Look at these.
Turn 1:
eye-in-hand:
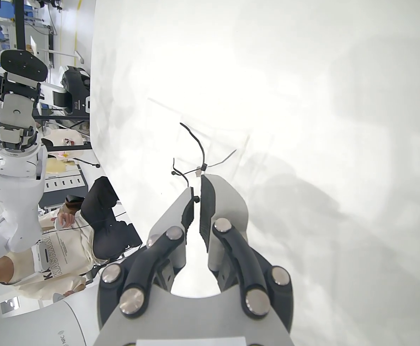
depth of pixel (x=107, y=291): 58 mm
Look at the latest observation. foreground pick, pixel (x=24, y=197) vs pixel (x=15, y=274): pixel (x=24, y=197)
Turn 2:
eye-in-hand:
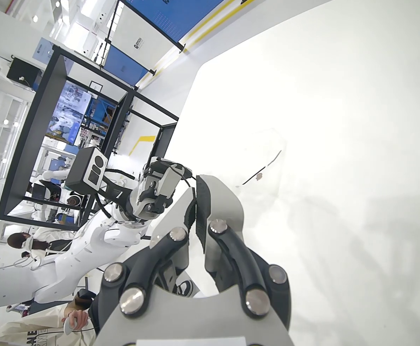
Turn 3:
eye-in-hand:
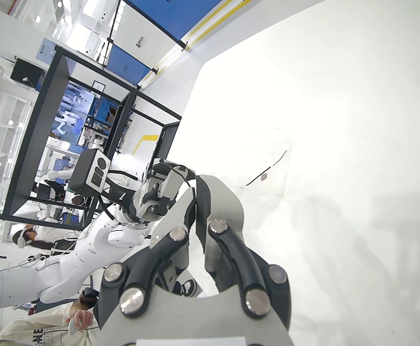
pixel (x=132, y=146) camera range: 3407 mm
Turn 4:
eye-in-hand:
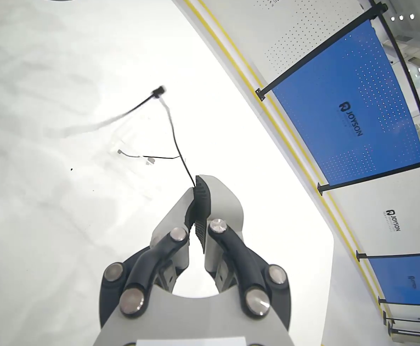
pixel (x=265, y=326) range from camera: 52 mm
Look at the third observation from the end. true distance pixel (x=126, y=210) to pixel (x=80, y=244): 188 mm
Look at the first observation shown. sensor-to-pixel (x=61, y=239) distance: 754 mm
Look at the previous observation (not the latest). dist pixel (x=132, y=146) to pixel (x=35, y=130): 2925 mm
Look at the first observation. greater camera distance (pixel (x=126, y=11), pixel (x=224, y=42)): pixel (x=126, y=11)
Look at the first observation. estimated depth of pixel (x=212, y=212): 92 mm
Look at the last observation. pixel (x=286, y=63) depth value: 1687 mm
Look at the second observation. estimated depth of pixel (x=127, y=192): 296 mm
